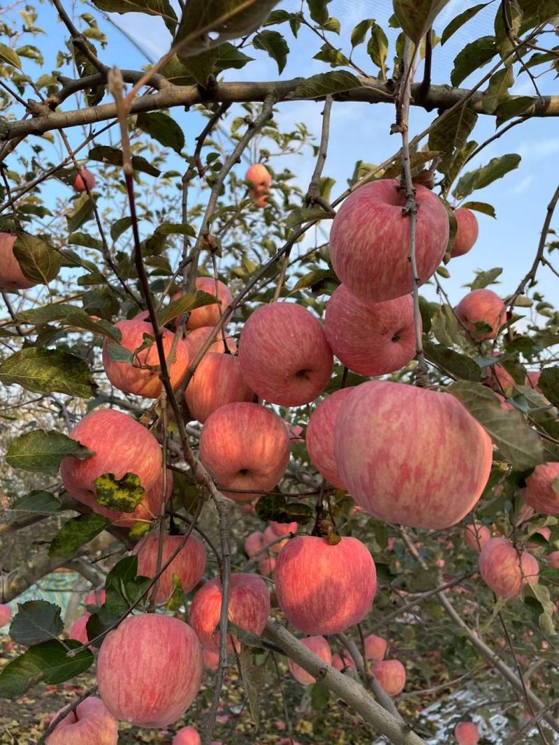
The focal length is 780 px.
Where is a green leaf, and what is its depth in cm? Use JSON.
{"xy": [501, 425], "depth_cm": 41.8}
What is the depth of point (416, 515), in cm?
46.8
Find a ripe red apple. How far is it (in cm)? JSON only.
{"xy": [411, 454], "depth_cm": 44.8}
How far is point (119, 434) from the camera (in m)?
0.622
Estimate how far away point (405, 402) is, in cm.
45.3
